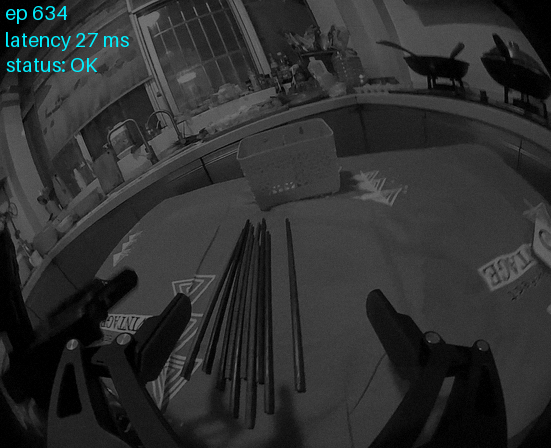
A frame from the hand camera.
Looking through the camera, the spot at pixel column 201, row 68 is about 1.099m away.
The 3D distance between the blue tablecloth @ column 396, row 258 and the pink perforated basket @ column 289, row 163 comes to 0.217m.
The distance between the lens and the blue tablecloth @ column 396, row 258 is 0.215m.
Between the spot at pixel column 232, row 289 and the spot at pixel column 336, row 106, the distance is 0.898m.
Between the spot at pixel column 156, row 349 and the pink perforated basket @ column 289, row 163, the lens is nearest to the spot at pixel column 156, row 349.
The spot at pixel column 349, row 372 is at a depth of 0.147m.
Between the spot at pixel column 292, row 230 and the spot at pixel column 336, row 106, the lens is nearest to the spot at pixel column 292, row 230.
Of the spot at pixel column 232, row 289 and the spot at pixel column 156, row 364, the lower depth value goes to the spot at pixel column 156, row 364.
